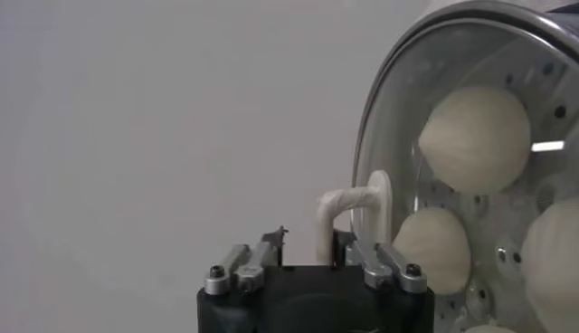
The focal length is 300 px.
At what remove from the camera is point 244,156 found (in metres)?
0.524

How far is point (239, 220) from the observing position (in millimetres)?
512

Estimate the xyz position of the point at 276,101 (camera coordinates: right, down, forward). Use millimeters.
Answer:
(-24, -125, 539)

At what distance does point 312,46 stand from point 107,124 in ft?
1.253

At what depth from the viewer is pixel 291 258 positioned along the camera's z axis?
52.1 centimetres

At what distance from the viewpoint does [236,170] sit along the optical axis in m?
0.520

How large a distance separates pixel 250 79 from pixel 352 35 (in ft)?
0.694

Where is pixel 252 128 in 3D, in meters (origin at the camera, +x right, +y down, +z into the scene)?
(-0.065, -0.075, 0.530)

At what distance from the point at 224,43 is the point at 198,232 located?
1.097ft

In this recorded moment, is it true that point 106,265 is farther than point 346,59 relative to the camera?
No

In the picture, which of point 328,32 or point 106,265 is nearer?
point 106,265

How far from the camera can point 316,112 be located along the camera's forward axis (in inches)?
21.52

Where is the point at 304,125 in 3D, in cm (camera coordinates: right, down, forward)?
(2.7, -8.3, 54.2)

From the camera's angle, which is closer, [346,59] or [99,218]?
[99,218]

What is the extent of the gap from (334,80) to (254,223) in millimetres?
296

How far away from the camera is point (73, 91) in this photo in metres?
0.486

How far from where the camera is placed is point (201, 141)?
1.688 ft

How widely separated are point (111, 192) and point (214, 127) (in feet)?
0.651

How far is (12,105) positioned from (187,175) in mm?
291

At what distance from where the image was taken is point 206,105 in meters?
0.521

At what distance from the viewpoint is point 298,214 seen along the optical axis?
527 mm
